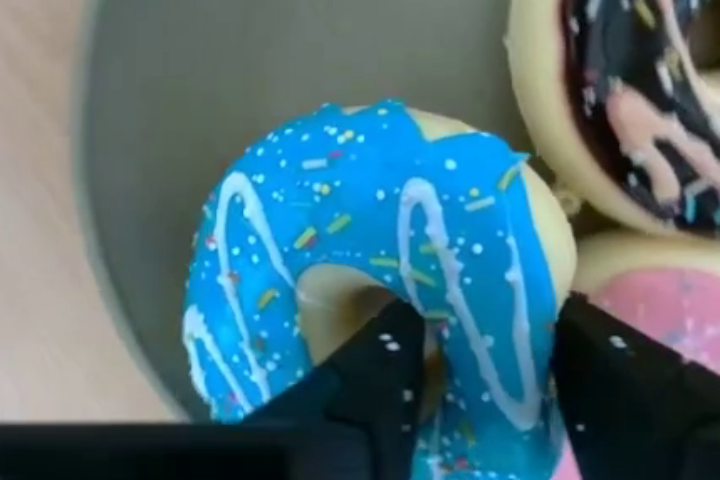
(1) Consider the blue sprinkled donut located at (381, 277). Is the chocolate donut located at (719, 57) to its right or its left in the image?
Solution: Right
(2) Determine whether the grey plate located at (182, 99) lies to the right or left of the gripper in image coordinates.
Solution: Left
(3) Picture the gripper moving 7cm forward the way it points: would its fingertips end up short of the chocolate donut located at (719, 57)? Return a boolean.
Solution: False
